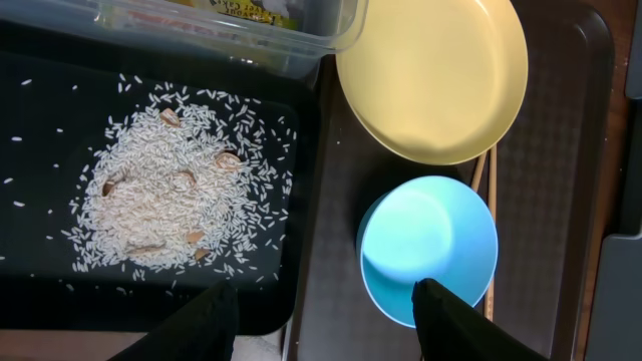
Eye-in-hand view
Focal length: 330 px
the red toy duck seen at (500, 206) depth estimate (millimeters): red toy duck not found
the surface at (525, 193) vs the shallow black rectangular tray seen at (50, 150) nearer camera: shallow black rectangular tray seen at (50, 150)
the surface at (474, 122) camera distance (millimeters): 306
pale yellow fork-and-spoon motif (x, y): not visible
